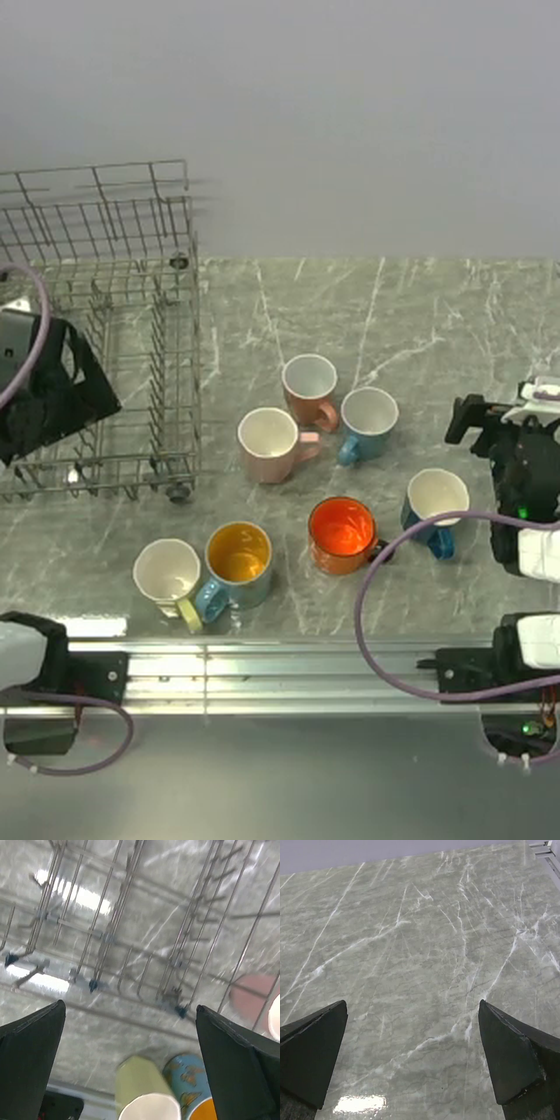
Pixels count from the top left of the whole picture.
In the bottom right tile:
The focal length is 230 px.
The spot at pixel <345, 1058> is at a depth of 24.4 cm.
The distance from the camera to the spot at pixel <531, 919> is 32.6 cm.
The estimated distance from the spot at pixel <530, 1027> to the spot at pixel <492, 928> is 24.8 cm.
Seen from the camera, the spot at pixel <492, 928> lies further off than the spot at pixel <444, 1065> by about 9.5 cm.
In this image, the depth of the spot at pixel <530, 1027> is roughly 10.1 cm.
